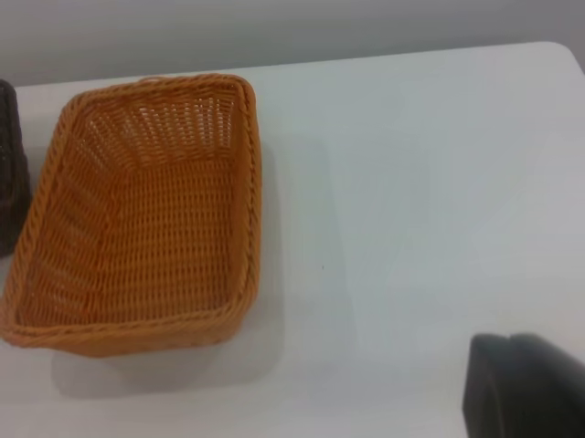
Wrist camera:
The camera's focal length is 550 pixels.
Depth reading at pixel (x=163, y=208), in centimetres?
51.4 cm

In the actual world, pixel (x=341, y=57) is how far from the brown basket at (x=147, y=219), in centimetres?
34.3 cm

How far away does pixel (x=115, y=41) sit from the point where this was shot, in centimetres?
68.3 cm

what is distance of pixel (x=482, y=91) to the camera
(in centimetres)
57.7 cm

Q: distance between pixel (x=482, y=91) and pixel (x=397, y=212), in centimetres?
18.7 cm

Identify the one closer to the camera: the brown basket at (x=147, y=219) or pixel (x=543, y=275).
Pixel (x=543, y=275)

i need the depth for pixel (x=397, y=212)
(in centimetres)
48.7 cm

